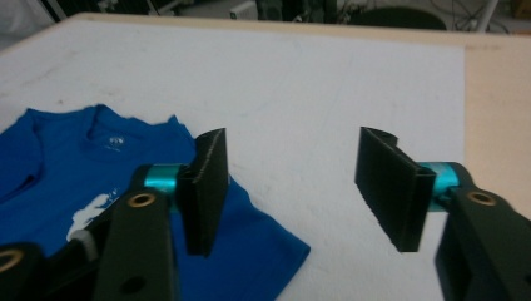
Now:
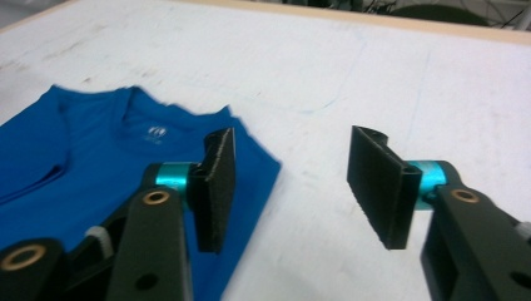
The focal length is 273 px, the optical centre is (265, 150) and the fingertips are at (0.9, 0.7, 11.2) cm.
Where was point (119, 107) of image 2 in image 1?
[86, 122]
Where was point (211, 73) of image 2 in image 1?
[166, 88]
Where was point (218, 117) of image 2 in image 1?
[170, 125]
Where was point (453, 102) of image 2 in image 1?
[364, 97]
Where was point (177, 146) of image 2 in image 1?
[133, 152]
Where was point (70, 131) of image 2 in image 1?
[44, 146]
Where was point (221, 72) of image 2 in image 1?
[175, 86]
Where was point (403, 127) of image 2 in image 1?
[319, 121]
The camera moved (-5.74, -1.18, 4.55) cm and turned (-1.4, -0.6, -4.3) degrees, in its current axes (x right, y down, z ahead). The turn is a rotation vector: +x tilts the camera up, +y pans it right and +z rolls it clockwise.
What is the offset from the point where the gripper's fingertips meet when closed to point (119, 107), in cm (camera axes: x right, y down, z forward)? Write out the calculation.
Match in image 1: (86, 122)
Lens distortion: small
Corrected for the turn = (86, 122) rotated by (1.4, 0.6, 4.3) degrees = (92, 102)
Shift in x = 92 - 119 = -27 px
Pixels from centre = 92 - 265 = -173 px
Depth = (focal length × move right - pixels from centre × move ahead) / shift = (273 × (-5.74) - (-173) × 4.55) / (-27) = (-1567.02 - (-787.15)) / (-27) = -779.87 / (-27) = 28.9 cm
Right of the camera = (x - centre x) × depth / focal length = (119 - 265) × 28.9 / 273 = -15.5 cm
Down from the camera = (y - centre y) × depth / focal length = (107 - 150) × 28.9 / 273 = -4.6 cm
Offset = (right, down, depth) - fingertips = (-15.5, -4.6, 28.9) - (0.9, 0.7, 11.2) = (-16.4, -5.3, 17.7) cm
Between the fingers? no
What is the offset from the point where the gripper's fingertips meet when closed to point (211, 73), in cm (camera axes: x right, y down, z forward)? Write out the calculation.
Match in image 1: (166, 88)
Lens distortion: small
Corrected for the turn = (166, 88) rotated by (1.4, 0.6, 4.3) degrees = (174, 74)
Shift in x = 174 - 211 = -37 px
Pixels from centre = 174 - 265 = -91 px
Depth = (focal length × move right - pixels from centre × move ahead) / shift = (273 × (-5.74) - (-91) × 4.55) / (-37) = (-1567.02 - (-414.05)) / (-37) = -1152.97 / (-37) = 31.2 cm
Right of the camera = (x - centre x) × depth / focal length = (211 - 265) × 31.2 / 273 = -6.2 cm
Down from the camera = (y - centre y) × depth / focal length = (73 - 150) × 31.2 / 273 = -8.8 cm
Offset = (right, down, depth) - fingertips = (-6.2, -8.8, 31.2) - (0.9, 0.7, 11.2) = (-7.1, -9.5, 20.0) cm
Between the fingers? no
